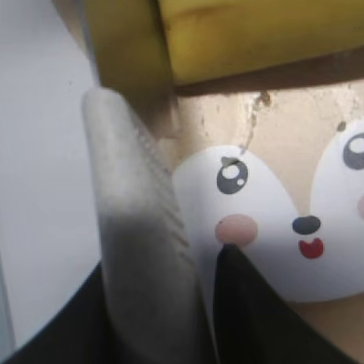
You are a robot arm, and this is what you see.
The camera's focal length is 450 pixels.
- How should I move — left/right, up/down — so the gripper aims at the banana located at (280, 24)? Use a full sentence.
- Aiming the tool tip at the banana located at (280, 24) without moving forward requires 26 millimeters right and 64 millimeters up.
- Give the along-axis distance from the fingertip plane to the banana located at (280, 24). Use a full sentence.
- Depth-wise, along the approach, the banana located at (280, 24) lies in front of the fingers by 17 millimeters.
